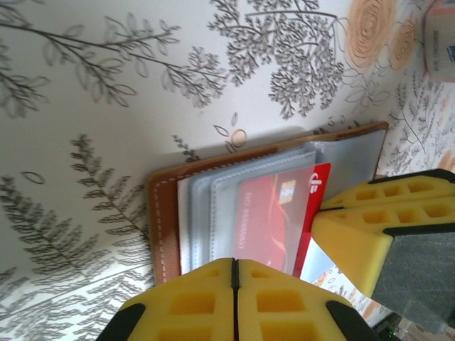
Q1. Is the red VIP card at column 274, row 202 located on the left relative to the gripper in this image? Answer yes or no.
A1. no

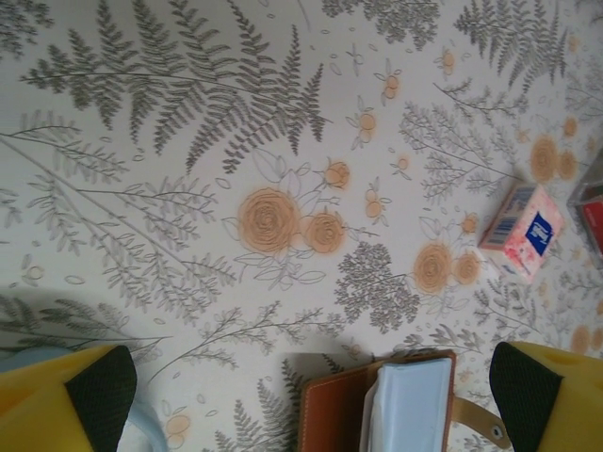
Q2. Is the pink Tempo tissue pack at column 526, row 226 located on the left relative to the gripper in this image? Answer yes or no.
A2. no

